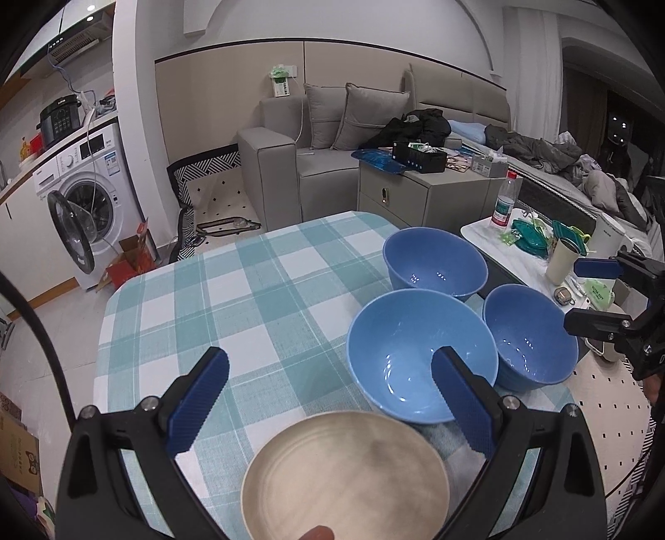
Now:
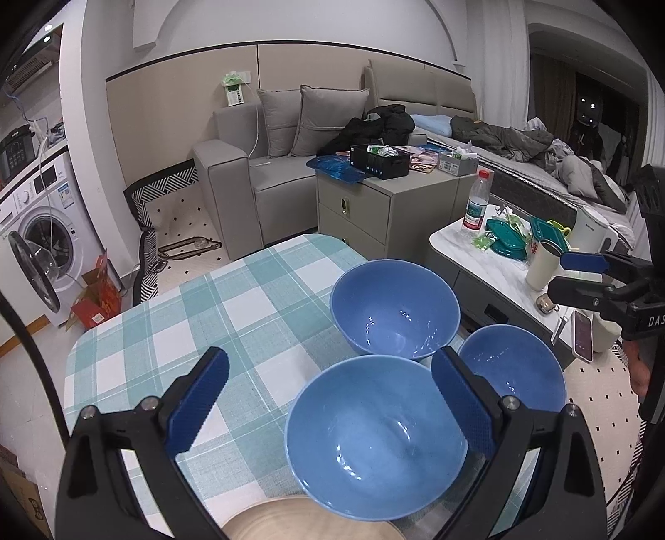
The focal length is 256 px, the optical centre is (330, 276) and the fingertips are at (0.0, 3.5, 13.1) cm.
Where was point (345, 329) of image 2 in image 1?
[394, 275]
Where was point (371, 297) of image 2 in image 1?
[414, 257]
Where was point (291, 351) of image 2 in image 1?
[342, 297]
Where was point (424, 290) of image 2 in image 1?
[458, 255]
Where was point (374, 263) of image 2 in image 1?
[418, 229]
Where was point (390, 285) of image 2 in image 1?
[430, 249]
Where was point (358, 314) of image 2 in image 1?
[402, 269]
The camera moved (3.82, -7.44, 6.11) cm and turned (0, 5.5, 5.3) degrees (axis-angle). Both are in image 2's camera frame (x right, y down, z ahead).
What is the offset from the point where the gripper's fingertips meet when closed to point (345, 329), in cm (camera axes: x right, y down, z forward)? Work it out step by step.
In image 1: (394, 275)
Lens distortion: small
Without the rotation = (394, 275) rotated by (0, -5.5, -5.3) degrees = (368, 270)
Parallax in y = 270 - 329 = -59 px
Pixels from centre = 270 - 276 = -6 px
Depth = (focal length × move down - pixels from centre × move ahead) / parallax = (256 × (-7.44) - (-6) × 6.11) / (-59) = (-1904.64 - (-36.66)) / (-59) = -1867.98 / (-59) = 31.7 cm
Right of the camera = (x - centre x) × depth / focal length = (345 - 330) × 31.7 / 256 = 1.9 cm
Down from the camera = (y - centre y) × depth / focal length = (329 - 276) × 31.7 / 256 = 6.6 cm
Offset = (right, down, depth) - fingertips = (1.9, 6.6, 31.7) - (0.0, 3.5, 13.1) = (1.9, 3.1, 18.6) cm
Between the fingers? no
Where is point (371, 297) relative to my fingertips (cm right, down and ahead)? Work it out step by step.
In image 1: (414, 257)
Lens distortion: small
Without the rotation = (414, 257) rotated by (0, -5.5, -5.3) degrees = (386, 251)
Parallax in y = 251 - 297 = -46 px
Pixels from centre = 251 - 276 = -25 px
Depth = (focal length × move down - pixels from centre × move ahead) / parallax = (256 × (-7.44) - (-25) × 6.11) / (-46) = (-1904.64 - (-152.75)) / (-46) = -1751.89 / (-46) = 38.1 cm
Right of the camera = (x - centre x) × depth / focal length = (371 - 330) × 38.1 / 256 = 6.1 cm
Down from the camera = (y - centre y) × depth / focal length = (297 - 276) × 38.1 / 256 = 3.1 cm
Offset = (right, down, depth) - fingertips = (6.1, 3.1, 38.1) - (0.0, 3.5, 13.1) = (6.1, -0.4, 25.0) cm
Between the fingers? no
